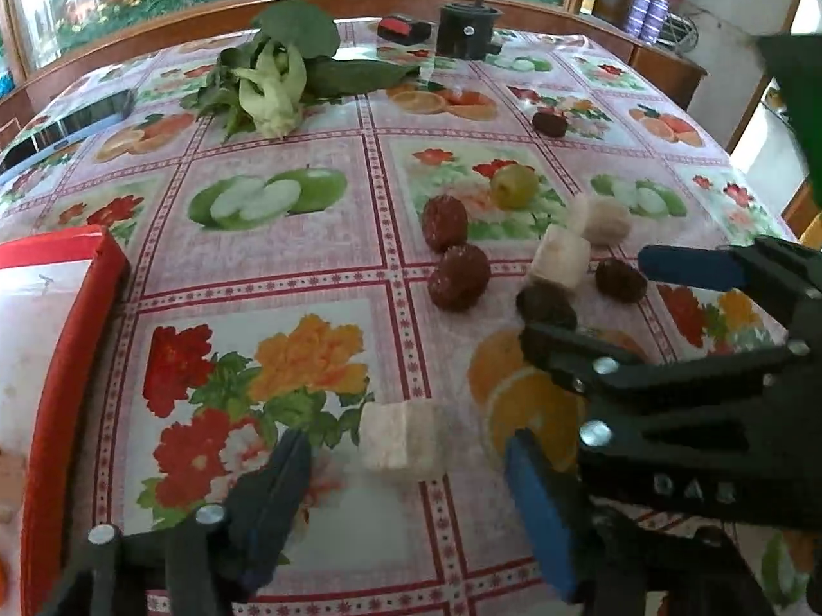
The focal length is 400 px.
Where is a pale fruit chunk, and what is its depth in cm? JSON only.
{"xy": [402, 441], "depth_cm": 10.6}
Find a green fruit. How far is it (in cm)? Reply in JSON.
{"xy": [514, 185], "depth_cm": 18.6}
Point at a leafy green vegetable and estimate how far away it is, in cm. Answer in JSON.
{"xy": [277, 72], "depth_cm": 21.5}
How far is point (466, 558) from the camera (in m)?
0.107
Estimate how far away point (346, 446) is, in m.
0.124
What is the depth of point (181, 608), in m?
0.046
